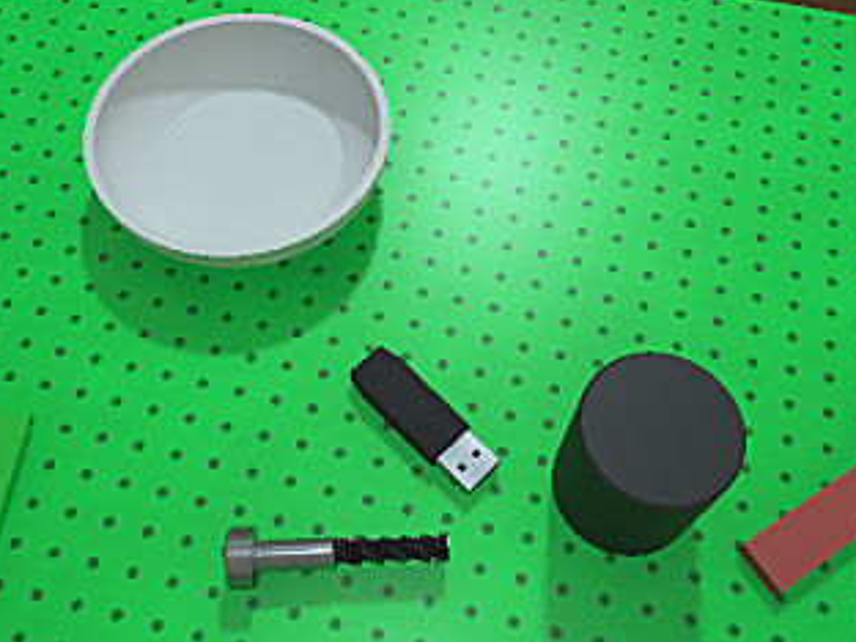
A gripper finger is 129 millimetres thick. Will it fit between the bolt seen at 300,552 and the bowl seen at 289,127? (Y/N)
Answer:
N
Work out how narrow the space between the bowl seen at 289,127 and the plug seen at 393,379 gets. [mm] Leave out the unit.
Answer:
34
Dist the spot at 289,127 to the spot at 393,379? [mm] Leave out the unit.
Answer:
94
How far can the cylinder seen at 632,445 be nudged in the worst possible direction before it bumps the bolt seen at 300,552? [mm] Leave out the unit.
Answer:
30
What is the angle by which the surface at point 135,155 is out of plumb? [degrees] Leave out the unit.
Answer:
54
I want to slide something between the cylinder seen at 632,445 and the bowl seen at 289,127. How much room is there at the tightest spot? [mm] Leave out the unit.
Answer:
83
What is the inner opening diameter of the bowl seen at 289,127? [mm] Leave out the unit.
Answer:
84
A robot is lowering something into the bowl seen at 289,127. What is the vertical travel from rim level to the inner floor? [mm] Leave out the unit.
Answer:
18
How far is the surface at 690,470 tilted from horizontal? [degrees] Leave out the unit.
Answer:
0
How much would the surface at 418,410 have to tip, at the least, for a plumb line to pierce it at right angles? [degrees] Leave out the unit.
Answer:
0
